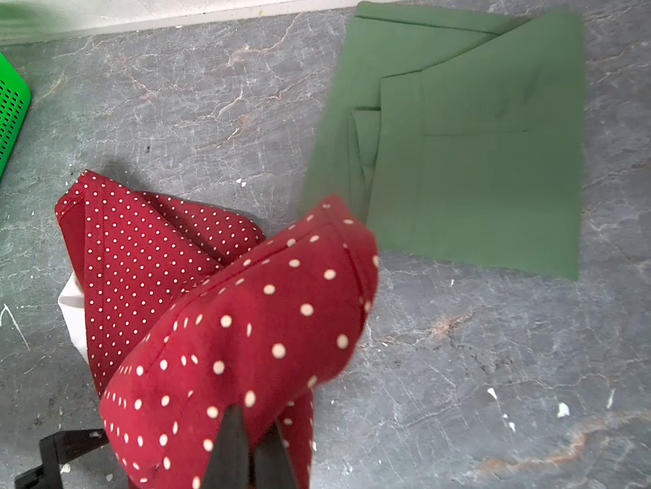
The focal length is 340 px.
### Figure out whether the spot at (428,221) or the spot at (165,94) is nearer the camera.
spot at (428,221)

### Figure out whether the spot at (533,391) or the spot at (103,169) is nearer the camera.
spot at (533,391)

### 82 cm: is the spot at (354,117) farther than that from the camera? Return a boolean.
False

